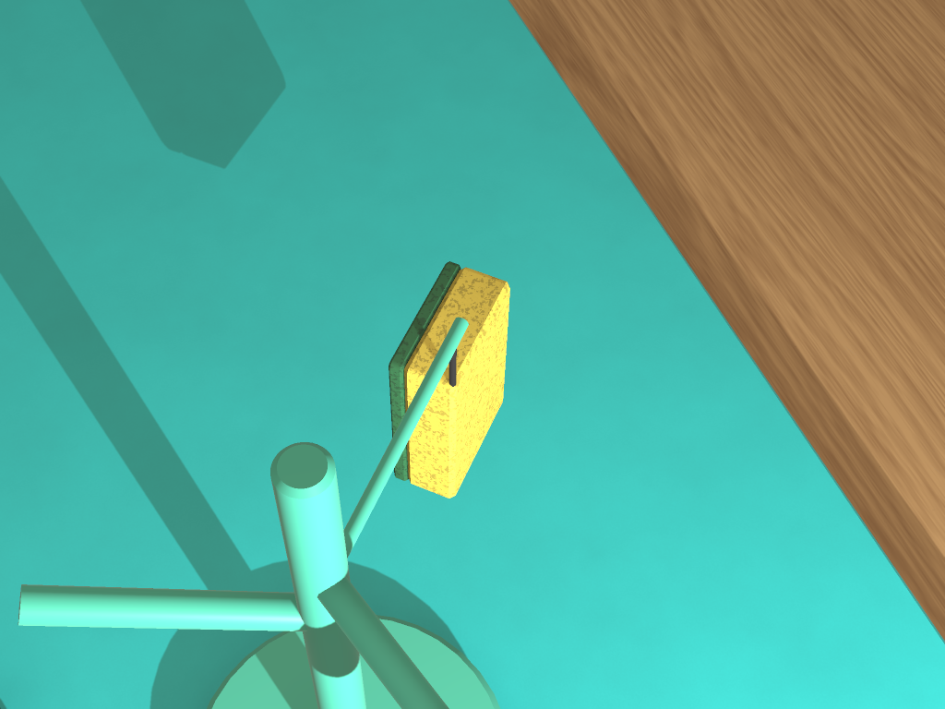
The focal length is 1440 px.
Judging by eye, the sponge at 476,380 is 56.2 centimeters from the camera.
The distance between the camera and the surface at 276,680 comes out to 61.5 centimeters.
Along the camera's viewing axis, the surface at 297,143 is 80.8 centimeters out.
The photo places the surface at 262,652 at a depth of 62.2 centimeters.
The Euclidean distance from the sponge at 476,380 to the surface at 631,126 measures 113.4 centimeters.
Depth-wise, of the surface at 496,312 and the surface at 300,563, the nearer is the surface at 300,563.
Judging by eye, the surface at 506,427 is 70.4 centimeters from the camera.
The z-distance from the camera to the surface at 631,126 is 164.8 centimeters.
